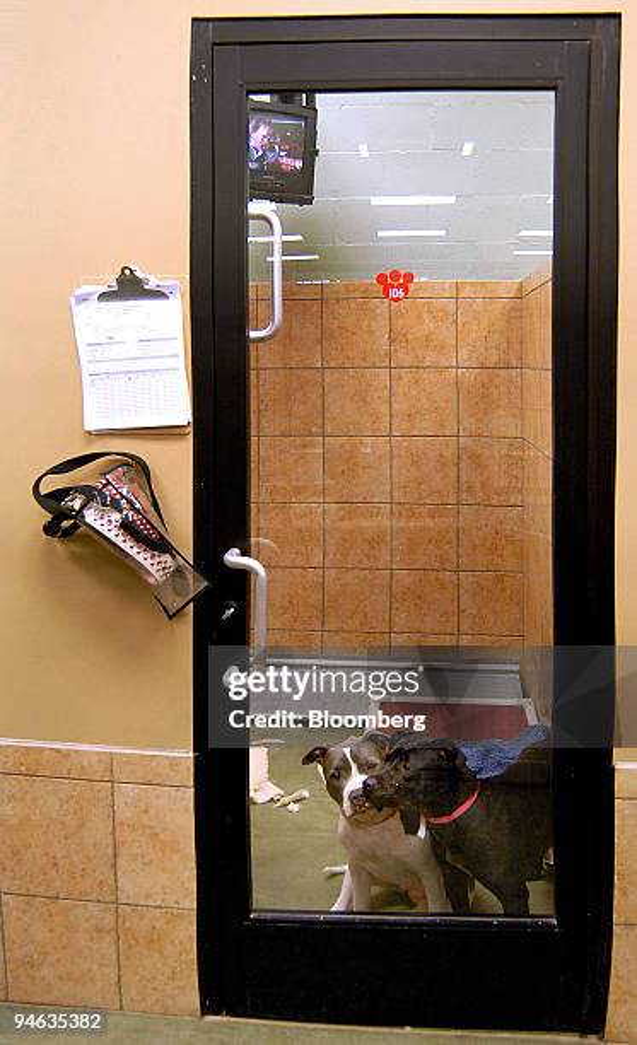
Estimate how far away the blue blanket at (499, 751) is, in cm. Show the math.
Opposite edges: (466, 762), (549, 739)
Actual size ≈ 18.8 cm
Apparent size = √((549 - 466)² + (762 - 739)²) = 86 px
Focal length ≈ 1030 px
Distance = focal length · actual size / apparent size = 1030 · 18.8 / 86 = 225.2 cm
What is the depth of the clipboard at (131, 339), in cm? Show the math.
Opposite edges: (128, 265), (128, 432)
Actual size ≈ 36.2 cm
Apparent size = 432 - 265 = 167 px
Distance = focal length · actual size / apparent size = 1030 · 36.2 / 167 = 223.3 cm
